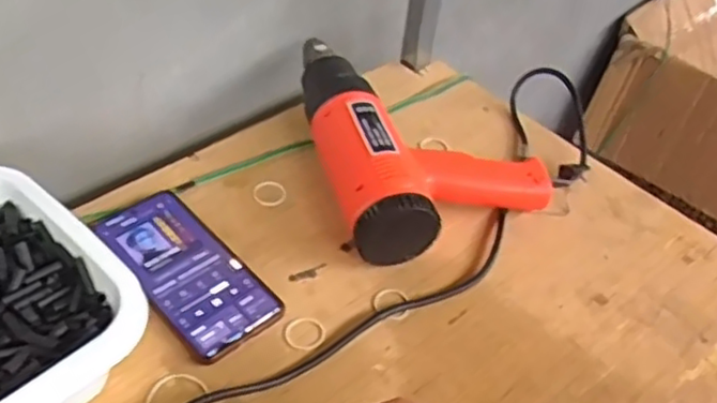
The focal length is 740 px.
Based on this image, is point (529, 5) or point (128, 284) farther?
point (529, 5)

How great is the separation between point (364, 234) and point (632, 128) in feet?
3.226

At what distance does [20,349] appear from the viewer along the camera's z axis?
450 mm

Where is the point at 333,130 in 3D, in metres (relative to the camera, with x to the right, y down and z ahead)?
(-0.022, -0.062, 0.641)

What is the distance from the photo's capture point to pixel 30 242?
0.505 m

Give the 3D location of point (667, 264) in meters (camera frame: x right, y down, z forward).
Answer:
(0.268, 0.054, 0.641)

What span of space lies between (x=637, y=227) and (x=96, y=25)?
1.661 feet

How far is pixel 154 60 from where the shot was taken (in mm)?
687

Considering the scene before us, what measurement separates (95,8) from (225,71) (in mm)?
154

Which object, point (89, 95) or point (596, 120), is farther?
point (596, 120)

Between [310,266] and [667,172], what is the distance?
99.1 cm

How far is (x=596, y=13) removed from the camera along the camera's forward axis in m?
1.335

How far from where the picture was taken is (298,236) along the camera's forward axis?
63.0 centimetres

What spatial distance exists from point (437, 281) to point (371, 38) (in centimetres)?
39.9

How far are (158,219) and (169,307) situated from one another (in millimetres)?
89

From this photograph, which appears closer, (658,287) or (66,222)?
(66,222)

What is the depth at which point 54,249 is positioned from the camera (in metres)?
0.509

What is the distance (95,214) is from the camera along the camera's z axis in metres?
0.616

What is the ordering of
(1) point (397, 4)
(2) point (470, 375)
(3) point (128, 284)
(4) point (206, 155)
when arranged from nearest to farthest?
(3) point (128, 284), (2) point (470, 375), (4) point (206, 155), (1) point (397, 4)

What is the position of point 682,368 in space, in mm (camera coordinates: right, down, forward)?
(248, 127, 565)

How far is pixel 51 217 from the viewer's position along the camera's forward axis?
1.685ft

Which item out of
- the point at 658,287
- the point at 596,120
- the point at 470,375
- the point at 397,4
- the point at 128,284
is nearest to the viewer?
the point at 128,284

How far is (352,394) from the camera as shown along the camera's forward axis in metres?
0.522
